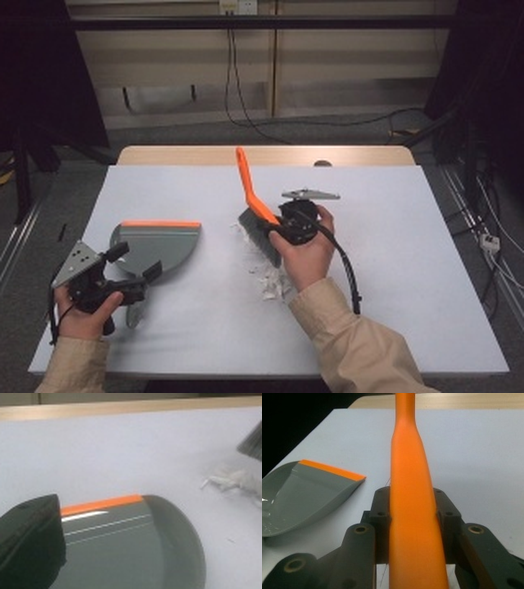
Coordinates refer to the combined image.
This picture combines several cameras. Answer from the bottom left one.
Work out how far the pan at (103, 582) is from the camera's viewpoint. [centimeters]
20.7

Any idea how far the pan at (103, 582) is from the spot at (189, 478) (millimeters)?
158

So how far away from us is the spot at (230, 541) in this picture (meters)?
0.250

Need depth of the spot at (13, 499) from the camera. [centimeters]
27.2

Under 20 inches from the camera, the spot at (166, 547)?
Yes.

